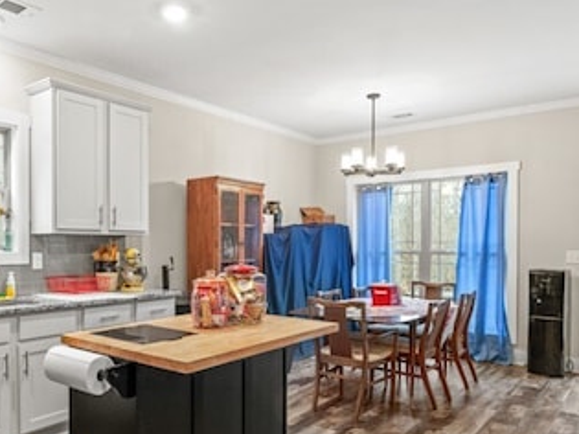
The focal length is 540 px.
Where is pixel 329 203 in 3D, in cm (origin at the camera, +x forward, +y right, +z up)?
(731, 48, 16)

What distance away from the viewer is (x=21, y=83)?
3786 millimetres

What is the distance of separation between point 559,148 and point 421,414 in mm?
3254

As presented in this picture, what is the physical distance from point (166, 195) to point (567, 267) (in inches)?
158

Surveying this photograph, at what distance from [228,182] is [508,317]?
3320mm

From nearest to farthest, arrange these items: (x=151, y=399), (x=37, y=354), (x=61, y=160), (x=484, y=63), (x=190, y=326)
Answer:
(x=151, y=399), (x=190, y=326), (x=37, y=354), (x=61, y=160), (x=484, y=63)

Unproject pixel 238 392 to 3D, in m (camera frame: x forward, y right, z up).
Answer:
(2.47, -0.25, -0.82)

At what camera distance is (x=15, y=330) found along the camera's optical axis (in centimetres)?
303

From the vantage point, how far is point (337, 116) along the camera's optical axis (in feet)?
20.6

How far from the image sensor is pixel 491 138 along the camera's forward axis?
630 centimetres

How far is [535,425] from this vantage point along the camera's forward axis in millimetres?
4027

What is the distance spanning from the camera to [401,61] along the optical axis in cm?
454

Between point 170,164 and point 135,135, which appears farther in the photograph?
point 170,164

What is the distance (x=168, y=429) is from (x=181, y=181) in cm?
339

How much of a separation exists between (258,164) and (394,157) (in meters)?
2.01

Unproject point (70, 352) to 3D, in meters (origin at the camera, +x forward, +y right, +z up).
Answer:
(1.97, -0.85, -0.52)

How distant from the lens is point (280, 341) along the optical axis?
220 cm

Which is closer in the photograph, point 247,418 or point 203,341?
point 203,341

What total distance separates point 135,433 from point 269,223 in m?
4.01

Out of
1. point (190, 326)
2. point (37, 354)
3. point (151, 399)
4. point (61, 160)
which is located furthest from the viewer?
point (61, 160)

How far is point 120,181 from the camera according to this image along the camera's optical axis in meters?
4.18

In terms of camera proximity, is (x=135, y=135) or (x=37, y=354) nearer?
(x=37, y=354)

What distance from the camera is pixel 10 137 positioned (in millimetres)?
3742
